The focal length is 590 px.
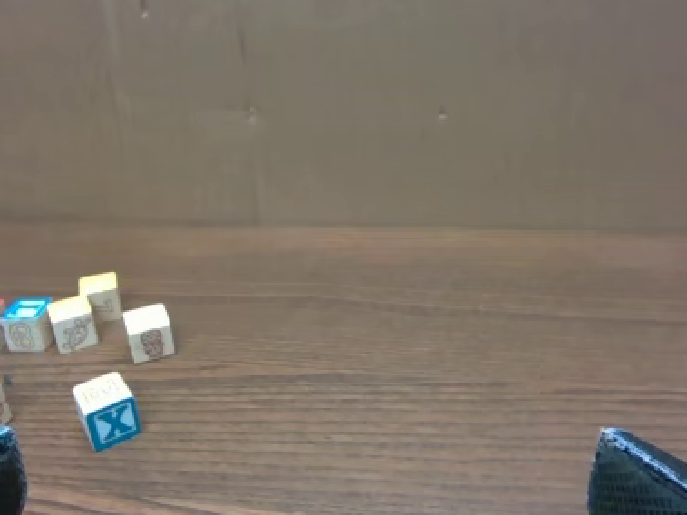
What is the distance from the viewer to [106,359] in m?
0.43

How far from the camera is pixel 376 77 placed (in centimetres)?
57.4

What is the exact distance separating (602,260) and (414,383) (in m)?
0.26

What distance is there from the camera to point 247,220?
2.156 ft

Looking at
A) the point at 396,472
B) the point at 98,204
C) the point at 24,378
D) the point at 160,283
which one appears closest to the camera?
the point at 396,472

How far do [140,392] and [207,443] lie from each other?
7.5 centimetres

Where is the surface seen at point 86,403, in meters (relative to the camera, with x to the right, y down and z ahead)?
(-0.154, 0.087, 0.342)

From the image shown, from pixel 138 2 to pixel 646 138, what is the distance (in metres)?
0.51

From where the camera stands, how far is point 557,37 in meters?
0.54

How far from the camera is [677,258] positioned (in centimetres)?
55.5

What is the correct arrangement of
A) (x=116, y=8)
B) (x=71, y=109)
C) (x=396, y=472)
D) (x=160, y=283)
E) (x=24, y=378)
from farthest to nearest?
1. (x=71, y=109)
2. (x=116, y=8)
3. (x=160, y=283)
4. (x=24, y=378)
5. (x=396, y=472)

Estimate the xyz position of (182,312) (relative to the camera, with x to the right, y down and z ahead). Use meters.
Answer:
(-0.137, 0.047, 0.490)

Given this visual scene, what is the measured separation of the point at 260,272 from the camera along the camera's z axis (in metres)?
0.55

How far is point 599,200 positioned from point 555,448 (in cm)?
33.0

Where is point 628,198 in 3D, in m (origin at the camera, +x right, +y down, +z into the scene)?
(0.279, -0.058, 0.597)

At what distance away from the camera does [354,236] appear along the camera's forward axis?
2.029 feet

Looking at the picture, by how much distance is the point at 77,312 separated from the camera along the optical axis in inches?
17.08

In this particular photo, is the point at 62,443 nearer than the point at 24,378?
Yes

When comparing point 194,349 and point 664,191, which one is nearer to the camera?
point 194,349

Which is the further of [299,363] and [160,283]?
[160,283]

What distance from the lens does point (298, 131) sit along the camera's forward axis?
0.61 m

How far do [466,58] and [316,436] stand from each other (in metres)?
0.38

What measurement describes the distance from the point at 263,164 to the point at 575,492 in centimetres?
43.3
